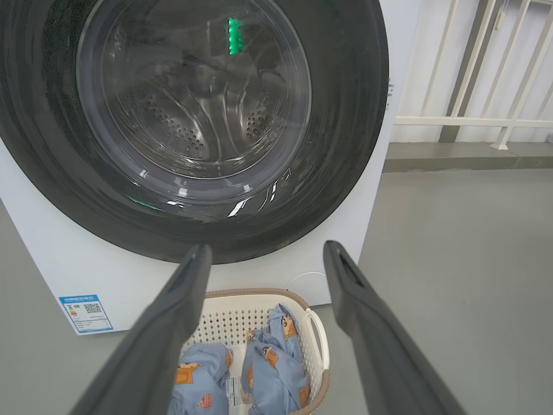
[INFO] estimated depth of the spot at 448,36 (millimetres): 1189
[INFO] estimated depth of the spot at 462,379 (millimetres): 517
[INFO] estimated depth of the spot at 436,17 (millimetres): 1161
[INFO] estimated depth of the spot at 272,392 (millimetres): 407
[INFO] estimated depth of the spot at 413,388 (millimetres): 57
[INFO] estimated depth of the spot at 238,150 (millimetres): 453
